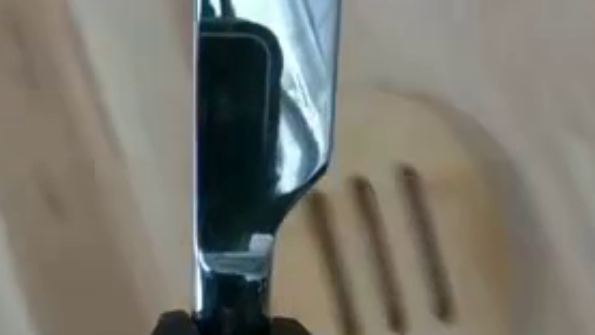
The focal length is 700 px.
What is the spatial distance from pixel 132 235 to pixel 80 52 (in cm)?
5.6

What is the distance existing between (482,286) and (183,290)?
0.262 ft

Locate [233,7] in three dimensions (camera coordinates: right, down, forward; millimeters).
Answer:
(-9, -20, 91)

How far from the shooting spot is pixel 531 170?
0.636ft

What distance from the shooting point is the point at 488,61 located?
0.644 ft

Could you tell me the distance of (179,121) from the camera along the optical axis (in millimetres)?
200

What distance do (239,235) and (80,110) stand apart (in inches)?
4.87

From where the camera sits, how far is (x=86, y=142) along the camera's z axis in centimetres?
20.1

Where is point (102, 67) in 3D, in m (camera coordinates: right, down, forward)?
(-0.058, -0.030, 0.202)

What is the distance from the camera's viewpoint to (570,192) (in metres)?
0.193

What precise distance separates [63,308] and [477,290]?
0.116 meters

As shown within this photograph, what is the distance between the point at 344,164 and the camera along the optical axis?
0.623 ft

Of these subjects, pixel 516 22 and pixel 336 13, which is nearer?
pixel 336 13

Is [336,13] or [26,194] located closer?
[336,13]

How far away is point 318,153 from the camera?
9.7cm

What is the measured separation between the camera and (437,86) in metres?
0.196

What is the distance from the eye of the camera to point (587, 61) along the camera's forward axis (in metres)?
0.195

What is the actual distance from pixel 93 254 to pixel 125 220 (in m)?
0.014

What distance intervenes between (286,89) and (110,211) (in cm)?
12.0

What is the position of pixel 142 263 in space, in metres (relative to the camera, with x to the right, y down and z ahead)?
(-0.045, 0.028, 0.198)
